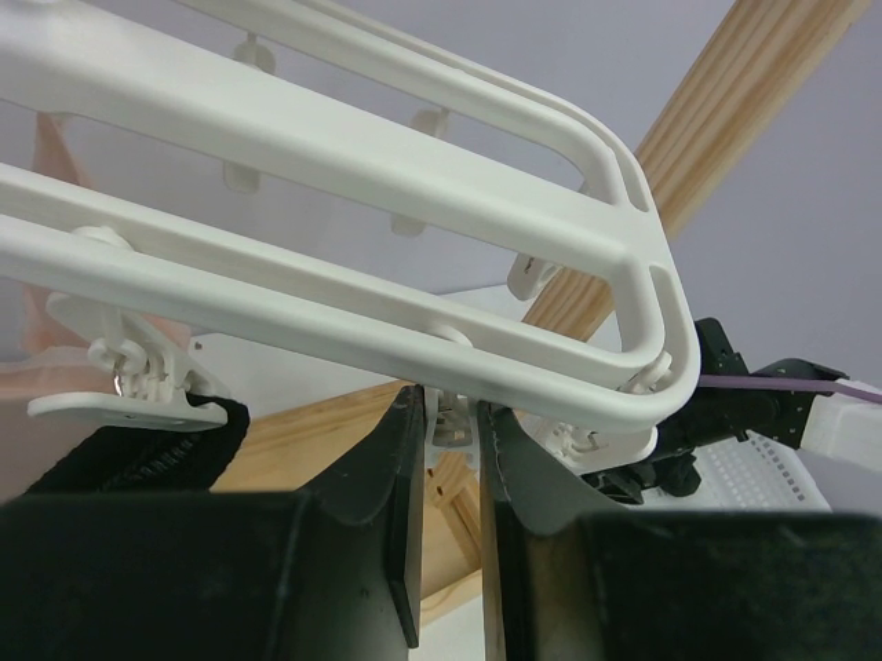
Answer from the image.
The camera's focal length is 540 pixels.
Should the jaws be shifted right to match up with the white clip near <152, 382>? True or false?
False.
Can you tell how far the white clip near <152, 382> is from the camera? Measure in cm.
13.2 centimeters from the camera.
